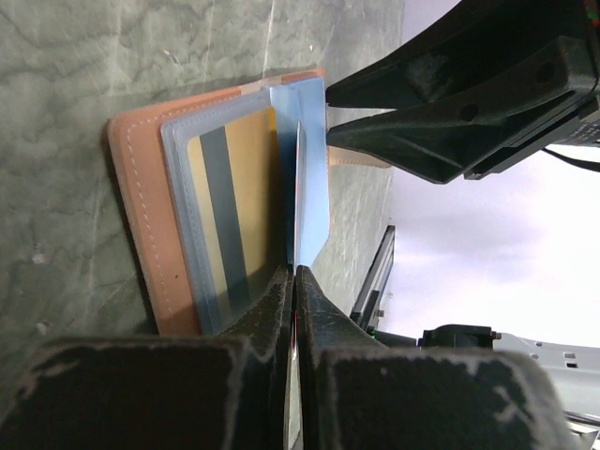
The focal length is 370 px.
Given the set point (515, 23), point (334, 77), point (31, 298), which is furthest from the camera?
point (334, 77)

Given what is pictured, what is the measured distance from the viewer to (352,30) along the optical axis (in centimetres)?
27.3

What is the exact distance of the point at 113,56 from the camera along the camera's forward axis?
86 mm

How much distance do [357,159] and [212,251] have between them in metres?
0.146

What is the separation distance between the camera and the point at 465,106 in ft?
0.560

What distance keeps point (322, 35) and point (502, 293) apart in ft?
2.018

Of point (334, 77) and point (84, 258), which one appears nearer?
point (84, 258)

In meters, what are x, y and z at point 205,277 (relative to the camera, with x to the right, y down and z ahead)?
(-0.029, 0.015, 0.114)

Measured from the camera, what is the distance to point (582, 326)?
0.629 meters

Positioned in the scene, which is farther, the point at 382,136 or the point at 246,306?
the point at 382,136

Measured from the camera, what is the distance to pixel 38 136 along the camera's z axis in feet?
0.237

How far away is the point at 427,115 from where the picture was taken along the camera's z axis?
18.1cm

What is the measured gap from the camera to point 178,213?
3.95 inches

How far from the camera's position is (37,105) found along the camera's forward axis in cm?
7.1

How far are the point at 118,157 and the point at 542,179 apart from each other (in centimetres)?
63.3

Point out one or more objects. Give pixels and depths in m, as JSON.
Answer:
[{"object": "gold card", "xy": [239, 202], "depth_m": 0.125}]

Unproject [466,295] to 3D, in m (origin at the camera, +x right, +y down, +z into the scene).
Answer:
(0.315, 0.129, 0.689)

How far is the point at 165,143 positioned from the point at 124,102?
0.54 inches
